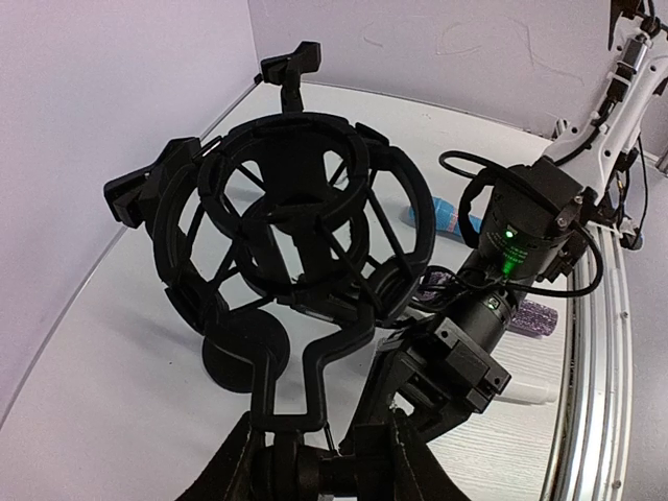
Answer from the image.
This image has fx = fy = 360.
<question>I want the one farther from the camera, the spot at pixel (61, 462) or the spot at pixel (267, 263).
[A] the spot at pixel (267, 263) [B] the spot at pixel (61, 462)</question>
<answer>B</answer>
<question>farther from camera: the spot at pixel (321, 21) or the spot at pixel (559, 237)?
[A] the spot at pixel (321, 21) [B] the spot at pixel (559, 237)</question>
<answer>A</answer>
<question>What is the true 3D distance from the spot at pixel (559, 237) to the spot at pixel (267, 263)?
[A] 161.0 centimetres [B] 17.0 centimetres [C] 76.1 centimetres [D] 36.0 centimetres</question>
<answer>B</answer>
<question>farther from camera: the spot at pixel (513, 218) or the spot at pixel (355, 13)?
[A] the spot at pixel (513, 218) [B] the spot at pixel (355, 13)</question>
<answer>B</answer>
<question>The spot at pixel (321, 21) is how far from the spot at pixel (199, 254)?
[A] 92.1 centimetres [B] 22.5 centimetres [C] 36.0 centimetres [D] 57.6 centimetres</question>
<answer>D</answer>
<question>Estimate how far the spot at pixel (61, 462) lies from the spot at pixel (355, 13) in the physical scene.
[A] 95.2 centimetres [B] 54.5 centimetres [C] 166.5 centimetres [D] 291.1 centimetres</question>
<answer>A</answer>
